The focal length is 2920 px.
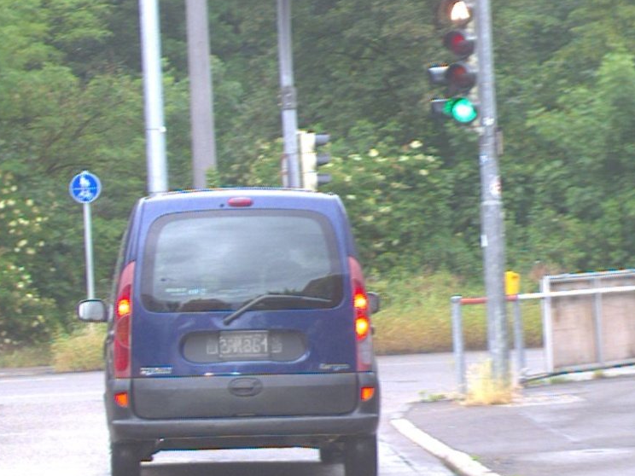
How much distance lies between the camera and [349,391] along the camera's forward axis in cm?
1676

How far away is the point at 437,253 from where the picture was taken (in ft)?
163

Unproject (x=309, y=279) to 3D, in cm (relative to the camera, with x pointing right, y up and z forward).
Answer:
(-5, -24, 1687)

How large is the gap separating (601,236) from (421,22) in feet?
18.9

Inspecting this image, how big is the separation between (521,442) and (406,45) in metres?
32.6

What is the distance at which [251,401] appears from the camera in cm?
1670

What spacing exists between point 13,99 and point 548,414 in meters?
28.5

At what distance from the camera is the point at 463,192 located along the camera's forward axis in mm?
49593

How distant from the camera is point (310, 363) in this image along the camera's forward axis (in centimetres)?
1675

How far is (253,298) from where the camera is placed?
16.9 metres

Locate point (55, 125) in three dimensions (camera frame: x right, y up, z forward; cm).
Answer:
(-460, 196, 5154)

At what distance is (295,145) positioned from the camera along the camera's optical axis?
4972 centimetres

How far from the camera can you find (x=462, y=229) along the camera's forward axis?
4978 cm

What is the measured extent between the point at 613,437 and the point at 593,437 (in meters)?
0.18

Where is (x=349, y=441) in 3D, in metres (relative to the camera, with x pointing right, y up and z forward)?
(0.19, -1.17, 16.87)

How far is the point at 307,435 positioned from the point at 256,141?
37.1m

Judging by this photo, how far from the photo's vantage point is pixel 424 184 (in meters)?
49.9
